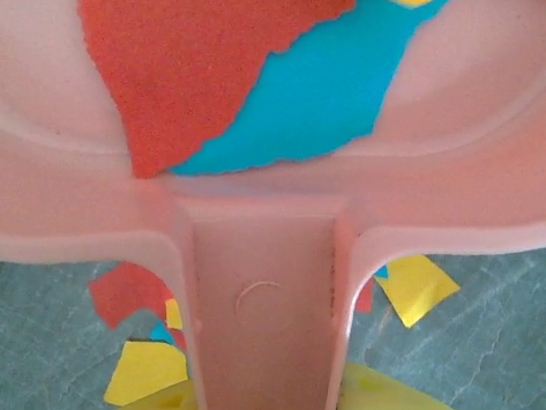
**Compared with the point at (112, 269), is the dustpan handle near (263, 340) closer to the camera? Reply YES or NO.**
YES.

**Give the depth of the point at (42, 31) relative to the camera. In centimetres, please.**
8.2 cm.

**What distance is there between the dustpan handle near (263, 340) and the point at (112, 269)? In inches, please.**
11.5 in.

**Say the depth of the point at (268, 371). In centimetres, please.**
7.0 cm.

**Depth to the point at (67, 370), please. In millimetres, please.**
332 mm.

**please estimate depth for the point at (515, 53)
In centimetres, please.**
8.5 cm.

